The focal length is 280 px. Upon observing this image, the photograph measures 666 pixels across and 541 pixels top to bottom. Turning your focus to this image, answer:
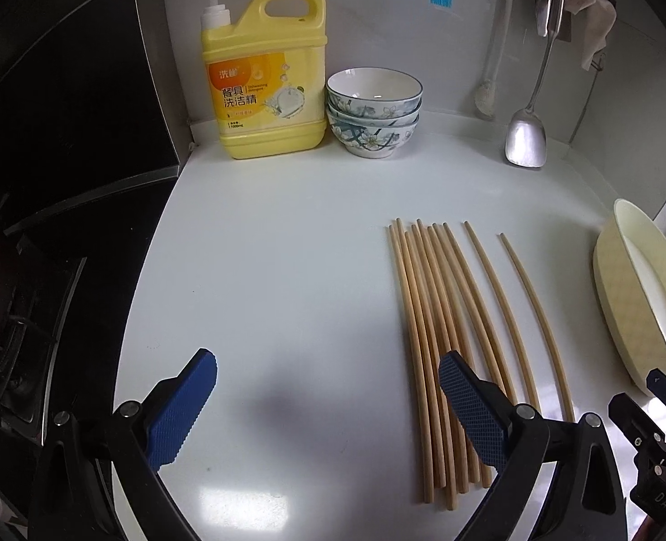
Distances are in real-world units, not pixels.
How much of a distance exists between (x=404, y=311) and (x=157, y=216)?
288mm

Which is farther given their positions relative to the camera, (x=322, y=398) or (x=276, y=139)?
(x=276, y=139)

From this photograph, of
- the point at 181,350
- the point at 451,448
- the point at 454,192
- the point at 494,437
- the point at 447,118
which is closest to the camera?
the point at 494,437

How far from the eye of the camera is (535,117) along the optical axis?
303mm

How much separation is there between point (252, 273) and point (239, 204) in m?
0.096

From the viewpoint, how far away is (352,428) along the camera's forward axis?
16.2cm

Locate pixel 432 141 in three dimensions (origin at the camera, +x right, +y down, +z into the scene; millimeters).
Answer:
(156, -201, 381)

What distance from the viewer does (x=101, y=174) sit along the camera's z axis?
295mm

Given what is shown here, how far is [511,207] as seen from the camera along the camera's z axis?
300 millimetres

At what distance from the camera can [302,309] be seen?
0.214 meters

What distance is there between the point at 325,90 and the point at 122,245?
0.984ft

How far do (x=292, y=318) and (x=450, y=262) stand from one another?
0.150 metres

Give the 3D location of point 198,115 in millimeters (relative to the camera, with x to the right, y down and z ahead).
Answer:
(-203, -238, 339)

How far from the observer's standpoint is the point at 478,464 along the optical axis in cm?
14.0

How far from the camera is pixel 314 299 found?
0.220 meters

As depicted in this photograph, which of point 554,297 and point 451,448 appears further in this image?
point 554,297

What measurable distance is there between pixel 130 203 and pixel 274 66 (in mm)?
256

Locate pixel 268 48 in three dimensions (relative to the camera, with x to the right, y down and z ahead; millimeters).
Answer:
(-66, -232, 215)

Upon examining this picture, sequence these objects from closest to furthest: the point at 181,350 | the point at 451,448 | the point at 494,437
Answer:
the point at 494,437
the point at 451,448
the point at 181,350

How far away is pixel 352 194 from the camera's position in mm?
295

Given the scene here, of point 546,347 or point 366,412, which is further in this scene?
point 546,347

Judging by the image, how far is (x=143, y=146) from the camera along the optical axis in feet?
0.932

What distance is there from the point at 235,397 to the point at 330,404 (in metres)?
0.067
